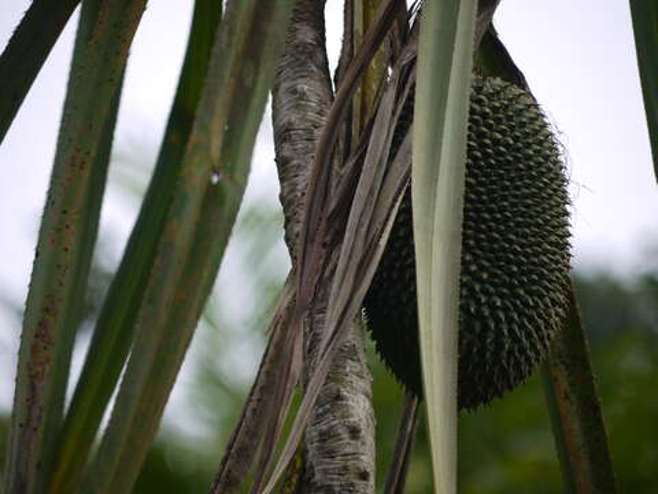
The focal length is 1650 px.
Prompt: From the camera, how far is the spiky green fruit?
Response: about 1004 mm

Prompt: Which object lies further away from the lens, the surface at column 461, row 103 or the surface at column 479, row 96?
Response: the surface at column 479, row 96

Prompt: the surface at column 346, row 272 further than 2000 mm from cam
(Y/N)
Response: N

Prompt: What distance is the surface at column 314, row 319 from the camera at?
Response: about 963 mm

